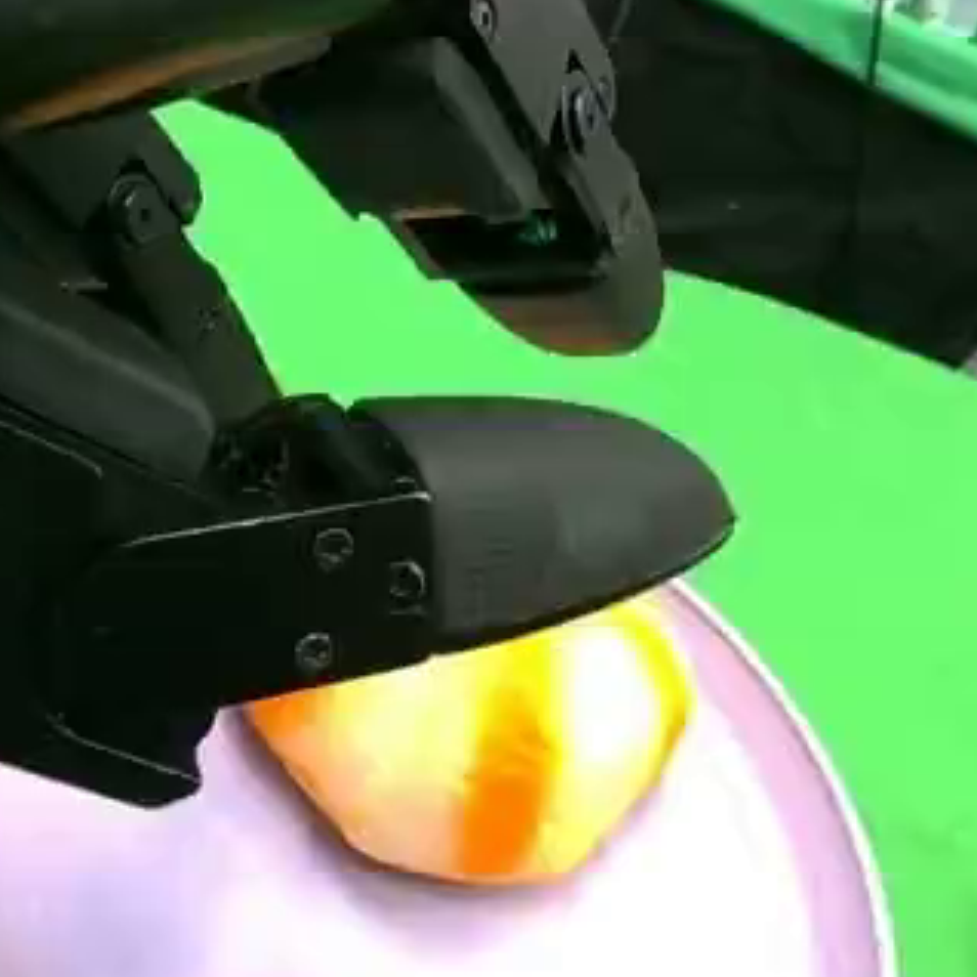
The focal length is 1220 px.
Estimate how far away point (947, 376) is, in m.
0.57
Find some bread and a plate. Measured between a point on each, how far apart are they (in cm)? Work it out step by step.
Bread: pixel (477, 748), depth ≈ 22.7 cm
Plate: pixel (754, 947), depth ≈ 25.2 cm
Offset in the image plane ≈ 7.8 cm
Depth offset = 25.2 − 22.7 = 2.5 cm
Total distance = √(offset in the image plane² + depth offset²) = √(7.8² + 2.5²) = 8.2 cm
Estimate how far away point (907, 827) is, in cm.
30.9
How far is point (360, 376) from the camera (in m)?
0.40
